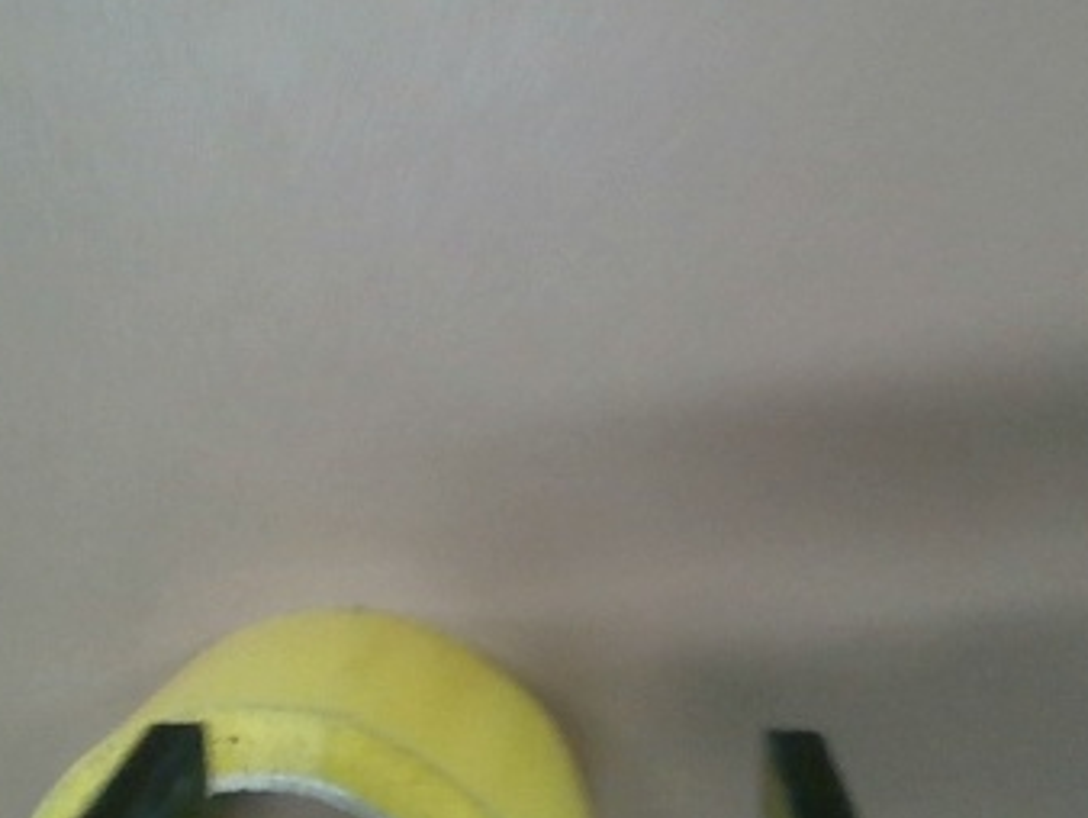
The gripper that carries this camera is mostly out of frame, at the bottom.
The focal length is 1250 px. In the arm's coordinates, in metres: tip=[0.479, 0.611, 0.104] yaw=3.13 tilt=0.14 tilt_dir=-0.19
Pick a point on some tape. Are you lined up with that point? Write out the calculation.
Tape: pixel (352, 710)
Where the gripper would land: (582, 586)
Offset right in the picture ≈ -0.028 m
Offset up in the picture ≈ -0.001 m
Picture right, in the arm's axes = (cos(yaw), sin(yaw)) = (cos(3.13), sin(3.13)) = (-1.000, 0.012)
Picture up, in the arm's axes = (-sin(yaw), cos(yaw)) = (-0.012, -1.000)
Move = offset right × picture right + offset up × picture up = -0.028 × (-1.000, 0.012) + (-0.001) × (-0.012, -1.000) = (0.028, 0.001) m
New position = tip + move = (0.479, 0.611) + (0.028, 0.001) = (0.507, 0.612) m
Distance to move = √(0.028² + 0.001²) = 0.028 m
Lined up (within 0.02 m)? 0.028 ≥ 0.02, so no
